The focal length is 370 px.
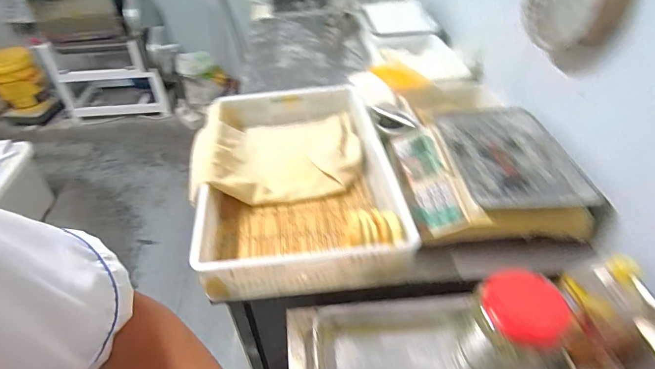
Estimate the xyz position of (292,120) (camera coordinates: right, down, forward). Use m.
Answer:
(-0.113, -0.202, 1.154)

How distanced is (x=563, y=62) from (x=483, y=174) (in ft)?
0.975

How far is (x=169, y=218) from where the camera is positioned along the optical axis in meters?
1.965

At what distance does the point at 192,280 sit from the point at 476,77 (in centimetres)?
147.7

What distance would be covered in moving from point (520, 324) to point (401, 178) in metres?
0.480

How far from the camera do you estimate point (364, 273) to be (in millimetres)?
701

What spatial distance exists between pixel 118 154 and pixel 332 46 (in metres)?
1.715

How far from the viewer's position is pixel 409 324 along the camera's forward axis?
0.705 m

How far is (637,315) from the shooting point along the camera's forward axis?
0.673 meters

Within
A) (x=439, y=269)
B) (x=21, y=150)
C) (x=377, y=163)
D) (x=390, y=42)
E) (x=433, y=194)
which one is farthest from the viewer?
(x=21, y=150)

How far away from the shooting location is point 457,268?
78.4 cm

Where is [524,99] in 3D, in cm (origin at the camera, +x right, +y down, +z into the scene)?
(64.6, -28.2, 126.8)

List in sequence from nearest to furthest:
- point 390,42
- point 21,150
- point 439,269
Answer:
point 439,269, point 390,42, point 21,150

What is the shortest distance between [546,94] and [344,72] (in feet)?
2.446

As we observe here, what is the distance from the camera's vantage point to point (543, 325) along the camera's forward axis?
53.2cm

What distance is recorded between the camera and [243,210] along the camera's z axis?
2.835ft

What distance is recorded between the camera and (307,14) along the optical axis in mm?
2283

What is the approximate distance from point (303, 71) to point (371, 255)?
3.514 feet

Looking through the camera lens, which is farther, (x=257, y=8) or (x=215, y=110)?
(x=257, y=8)

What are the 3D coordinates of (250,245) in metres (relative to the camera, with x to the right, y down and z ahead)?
(-0.175, 0.136, 0.815)

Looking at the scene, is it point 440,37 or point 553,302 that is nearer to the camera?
point 553,302

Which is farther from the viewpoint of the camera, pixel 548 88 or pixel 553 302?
pixel 548 88

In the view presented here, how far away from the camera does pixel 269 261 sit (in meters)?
0.644
